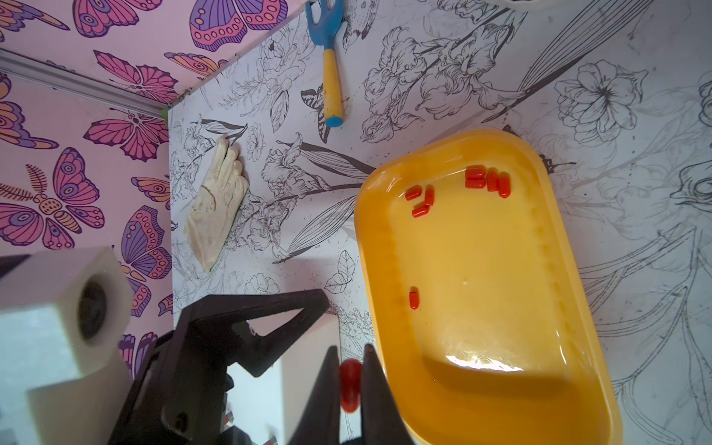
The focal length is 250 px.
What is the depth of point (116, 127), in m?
0.630
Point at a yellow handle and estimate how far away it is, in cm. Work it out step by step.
Position in the image: (332, 90)
Edges: (328, 49), (335, 127)
Span in pixels = sqrt((335 - 328)**2 + (127 - 49)**2) = 78 px
Physical span ~ 10.5 cm
Distance from the camera = focal length * physical span / span in pixels = 250 * 10.5 / 78 = 33.7 cm
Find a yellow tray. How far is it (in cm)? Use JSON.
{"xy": [493, 362], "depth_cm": 24.9}
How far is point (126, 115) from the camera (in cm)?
65.0
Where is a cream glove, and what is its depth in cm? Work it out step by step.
Position in the image: (223, 187)
Edges: (196, 258), (236, 152)
Span in pixels = sqrt((236 - 196)**2 + (258 - 152)**2) = 113 px
Physical span ~ 24.4 cm
Distance from the camera = focal length * physical span / span in pixels = 250 * 24.4 / 113 = 54.0 cm
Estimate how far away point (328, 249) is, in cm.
36.6
